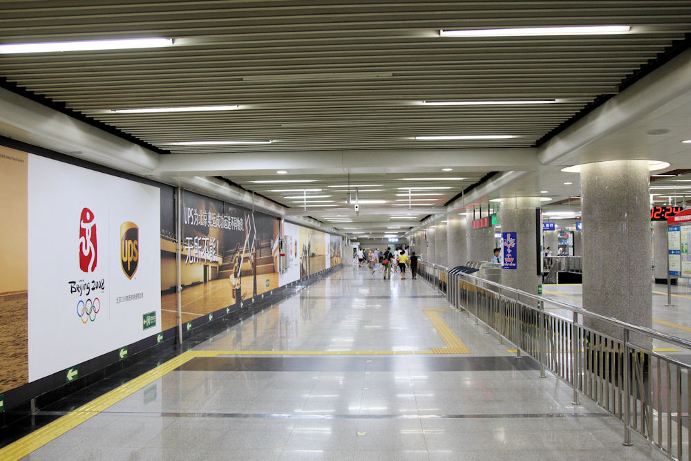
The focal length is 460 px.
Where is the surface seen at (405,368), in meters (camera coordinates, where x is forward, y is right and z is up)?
(5.90, 0.76, -1.76)

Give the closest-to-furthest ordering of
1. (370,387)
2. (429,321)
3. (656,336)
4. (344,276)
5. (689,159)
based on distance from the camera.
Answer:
1. (656,336)
2. (370,387)
3. (689,159)
4. (429,321)
5. (344,276)

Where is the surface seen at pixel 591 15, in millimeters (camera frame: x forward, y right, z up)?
(2867, 1520, 1329)

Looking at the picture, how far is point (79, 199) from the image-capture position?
5562mm

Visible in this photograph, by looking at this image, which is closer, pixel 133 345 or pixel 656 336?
pixel 656 336

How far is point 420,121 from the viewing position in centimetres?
527

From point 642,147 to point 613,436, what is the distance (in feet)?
10.8

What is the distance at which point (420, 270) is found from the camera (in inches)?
965

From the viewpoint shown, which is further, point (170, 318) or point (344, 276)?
point (344, 276)

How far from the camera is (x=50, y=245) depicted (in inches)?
198

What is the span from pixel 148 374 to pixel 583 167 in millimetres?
6514

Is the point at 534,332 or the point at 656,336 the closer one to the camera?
the point at 656,336

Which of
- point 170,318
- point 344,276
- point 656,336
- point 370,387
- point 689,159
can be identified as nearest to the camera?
point 656,336

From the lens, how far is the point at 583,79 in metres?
3.93

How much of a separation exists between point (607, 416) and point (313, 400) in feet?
9.10

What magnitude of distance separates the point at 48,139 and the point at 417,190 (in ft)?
29.2

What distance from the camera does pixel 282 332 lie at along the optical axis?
859 centimetres

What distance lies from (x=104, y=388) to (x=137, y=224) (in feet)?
7.98

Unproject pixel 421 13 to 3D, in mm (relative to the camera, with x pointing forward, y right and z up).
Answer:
(2842, 468, 1330)

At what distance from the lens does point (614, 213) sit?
6145mm

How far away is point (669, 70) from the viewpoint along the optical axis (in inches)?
134

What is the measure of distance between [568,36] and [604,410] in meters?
3.23

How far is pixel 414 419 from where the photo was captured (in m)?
4.22
